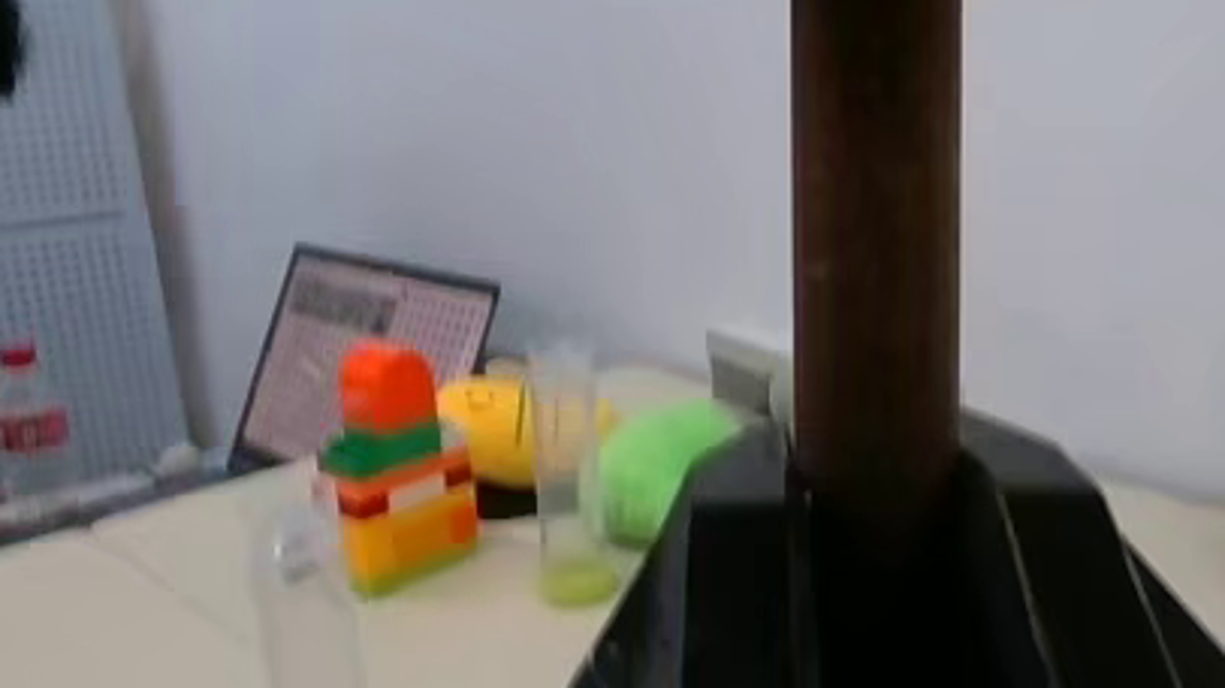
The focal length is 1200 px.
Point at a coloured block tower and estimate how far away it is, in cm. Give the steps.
Pixel: (402, 484)
Opposite edges: (364, 341), (424, 575)
Span in the image = √((424 - 364)² + (575 - 341)²) = 242 px
Physical span ≈ 11.6 cm
Distance from the camera = focal length · physical span / span in the image = 1200 · 11.6 / 242 = 57.5 cm
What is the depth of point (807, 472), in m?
0.083
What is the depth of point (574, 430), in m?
0.530
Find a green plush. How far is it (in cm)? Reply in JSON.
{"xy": [650, 454], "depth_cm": 59.6}
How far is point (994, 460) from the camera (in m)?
0.080
